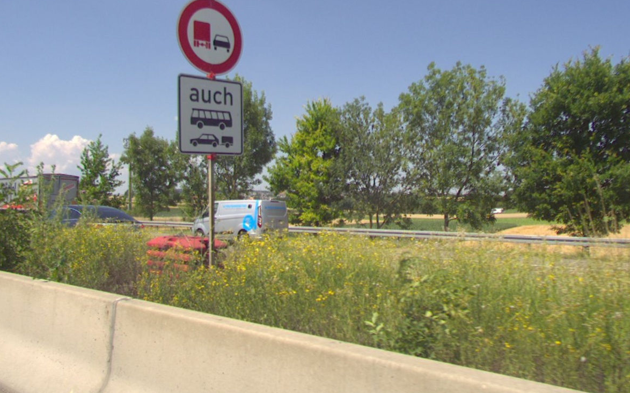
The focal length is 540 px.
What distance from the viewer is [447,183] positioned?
25.5 metres

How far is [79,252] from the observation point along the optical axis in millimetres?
6616

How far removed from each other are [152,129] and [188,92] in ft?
137

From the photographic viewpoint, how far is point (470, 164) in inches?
1028

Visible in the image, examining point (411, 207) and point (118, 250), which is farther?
point (411, 207)

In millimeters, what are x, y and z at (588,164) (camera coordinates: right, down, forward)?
(10561, -1221, 20861)

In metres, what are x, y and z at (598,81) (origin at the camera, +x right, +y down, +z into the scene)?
(11.25, -4.45, 21.38)

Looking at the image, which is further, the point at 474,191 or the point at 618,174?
the point at 474,191

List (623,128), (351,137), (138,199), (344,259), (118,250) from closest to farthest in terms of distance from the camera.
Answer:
(118,250)
(344,259)
(623,128)
(351,137)
(138,199)

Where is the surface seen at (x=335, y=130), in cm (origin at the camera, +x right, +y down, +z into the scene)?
(114, -364, 3016)

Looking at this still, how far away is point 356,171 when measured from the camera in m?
29.1

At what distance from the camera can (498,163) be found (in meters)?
27.4

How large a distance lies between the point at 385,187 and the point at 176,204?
23.5 meters

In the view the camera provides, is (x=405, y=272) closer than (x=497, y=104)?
Yes

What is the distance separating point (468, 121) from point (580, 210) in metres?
7.93

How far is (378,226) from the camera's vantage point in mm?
30457

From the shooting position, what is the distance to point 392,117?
28603 millimetres

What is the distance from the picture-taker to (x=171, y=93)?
489cm

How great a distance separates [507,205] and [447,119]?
478 centimetres

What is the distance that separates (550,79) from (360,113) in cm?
1059

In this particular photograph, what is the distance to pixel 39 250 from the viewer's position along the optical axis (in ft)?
21.7

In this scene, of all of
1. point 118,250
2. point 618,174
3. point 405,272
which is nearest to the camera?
point 118,250

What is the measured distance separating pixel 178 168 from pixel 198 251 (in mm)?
32200
